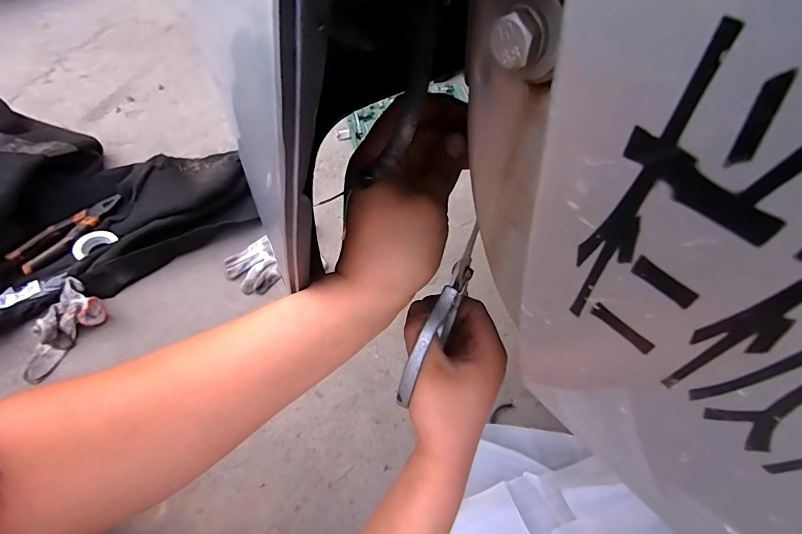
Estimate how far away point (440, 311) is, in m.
0.335
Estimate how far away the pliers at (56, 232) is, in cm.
74.1
